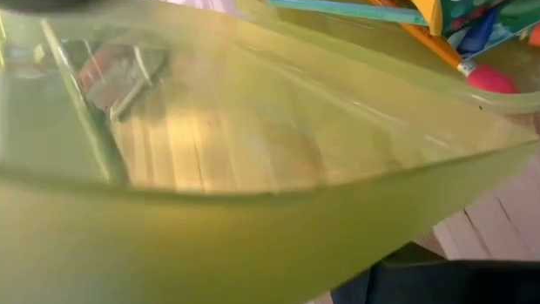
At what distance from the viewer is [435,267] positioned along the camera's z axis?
0.042 m

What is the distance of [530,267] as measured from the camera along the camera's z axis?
3.5cm

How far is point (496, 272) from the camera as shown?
0.035 metres

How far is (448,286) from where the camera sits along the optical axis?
0.039 meters

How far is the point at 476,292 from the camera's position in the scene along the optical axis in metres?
0.036

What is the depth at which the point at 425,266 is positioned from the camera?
0.045 metres
